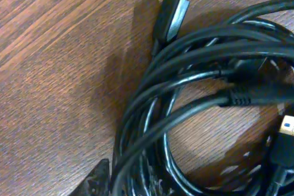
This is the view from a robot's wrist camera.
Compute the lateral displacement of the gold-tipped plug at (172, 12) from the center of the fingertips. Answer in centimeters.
2.0 cm to the right
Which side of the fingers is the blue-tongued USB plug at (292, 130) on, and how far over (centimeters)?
9.0 cm to the right
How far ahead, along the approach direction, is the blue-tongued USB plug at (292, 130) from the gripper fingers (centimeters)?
2.0 cm
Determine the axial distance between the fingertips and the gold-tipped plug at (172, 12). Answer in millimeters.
35 mm
